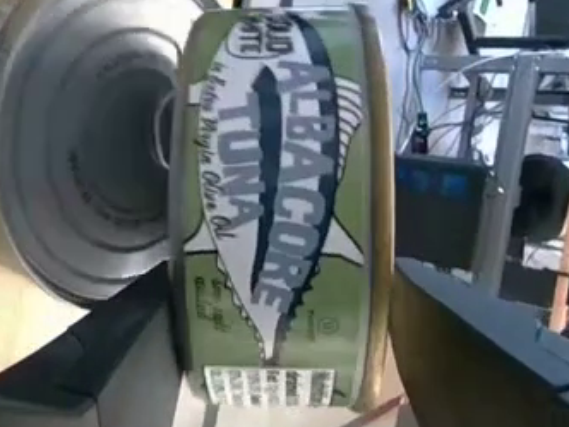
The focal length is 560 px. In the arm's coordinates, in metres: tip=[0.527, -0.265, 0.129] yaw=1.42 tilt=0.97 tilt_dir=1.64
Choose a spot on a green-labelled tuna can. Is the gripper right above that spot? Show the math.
Green-labelled tuna can: at (273, 186)
Where the gripper would land: (154, 250)
Offset right in the image ≈ -0.015 m, after correcting for the viewing angle (in raw pixels, the point is right of the landing spot)
Offset up in the image ≈ 0.022 m
Image right, in the arm's axes = (cos(yaw), sin(yaw)) = (cos(1.42), sin(1.42)) = (0.150, 0.989)
Image up, in the arm's axes = (-sin(yaw), cos(yaw)) = (-0.989, 0.150)
Move = offset right × image right + offset up × image up = -0.015 × (0.150, 0.989) + 0.022 × (-0.989, 0.150) = (-0.024, -0.012) m
Goal = tip + move = (0.527, -0.265) + (-0.024, -0.012) = (0.503, -0.277) m
Length of the move = √((-0.024)² + (-0.012)²) = 0.027 m
Lined up (within 0.02 m)? 0.027 ≥ 0.02, so no
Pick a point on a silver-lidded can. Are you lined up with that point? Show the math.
Silver-lidded can: at (69, 134)
Where the gripper would land: (154, 250)
Offset right in the image ≈ -0.024 m
Offset up in the image ≈ 0.029 m
Image right, in the arm's axes = (cos(yaw), sin(yaw)) = (cos(1.42), sin(1.42)) = (0.150, 0.989)
Image up, in the arm's axes = (-sin(yaw), cos(yaw)) = (-0.989, 0.150)
Move = offset right × image right + offset up × image up = -0.024 × (0.150, 0.989) + 0.029 × (-0.989, 0.150) = (-0.032, -0.019) m
Goal = tip + move = (0.527, -0.265) + (-0.032, -0.019) = (0.495, -0.284) m
Length of the move = √((-0.032)² + (-0.019)²) = 0.037 m
Lined up (within 0.02 m)? 0.037 ≥ 0.02, so no
